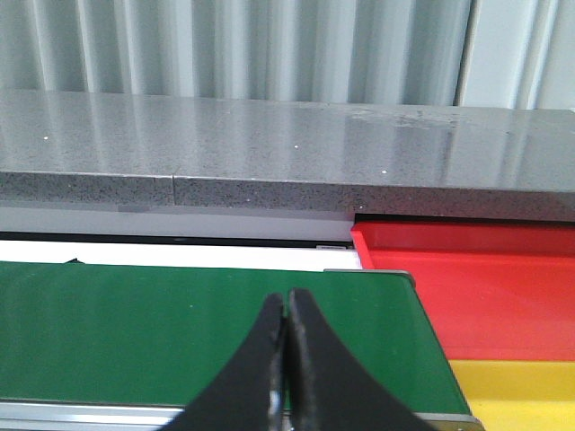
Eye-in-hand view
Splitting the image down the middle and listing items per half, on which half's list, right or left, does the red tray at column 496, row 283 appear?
right

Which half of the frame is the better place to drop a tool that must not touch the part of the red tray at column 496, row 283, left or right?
left

